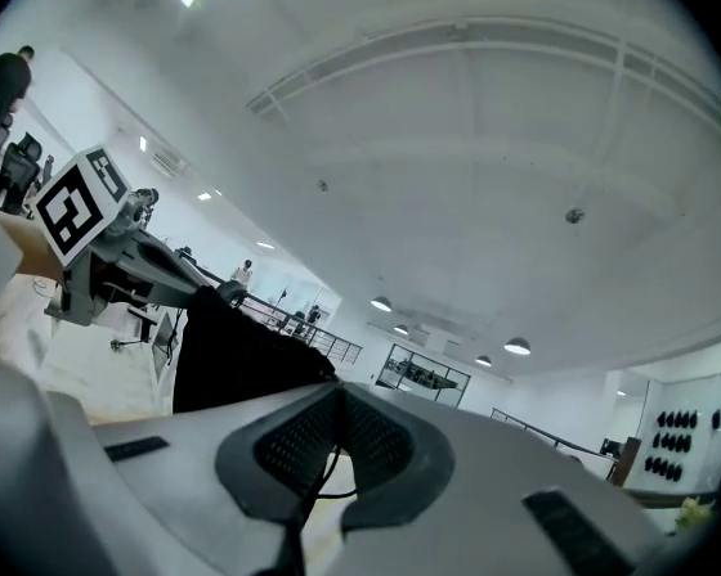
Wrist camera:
Operator: Would you say the surface at [242, 176] or the surface at [411, 210] is farther from the camera?
Robot: surface at [411, 210]
Operator: Tell me: the surface at [407, 369] or the surface at [497, 203], which is nearer the camera?
Robot: surface at [497, 203]
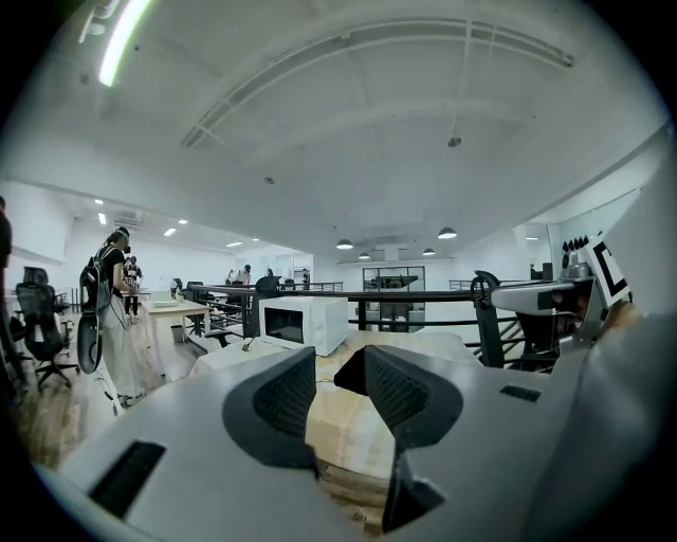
Operator: Would you say the surface at [336, 166] or the surface at [335, 222] is farther from the camera?
Robot: surface at [335, 222]
Operator: Tell me: the surface at [385, 178] or the surface at [317, 314], which is nearer the camera?
Robot: surface at [317, 314]
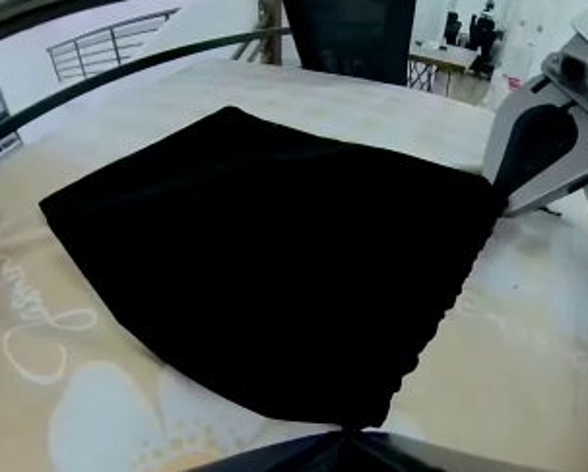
Operator: Would you say the surface at [418, 150] or the surface at [94, 375] is farther from the camera?
Robot: surface at [418, 150]
Operator: Tell me: the surface at [303, 113] or the surface at [484, 375], which is nearer the camera?
Robot: surface at [484, 375]
